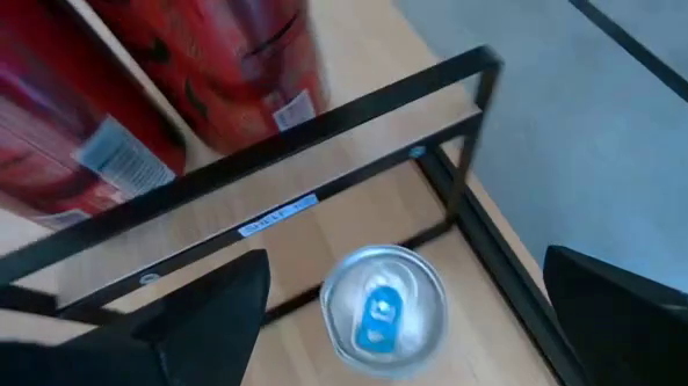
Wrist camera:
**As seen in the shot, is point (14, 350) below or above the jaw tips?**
Below

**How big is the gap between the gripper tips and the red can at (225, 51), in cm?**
About 8.9 centimetres

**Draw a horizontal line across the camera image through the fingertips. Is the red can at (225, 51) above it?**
Yes

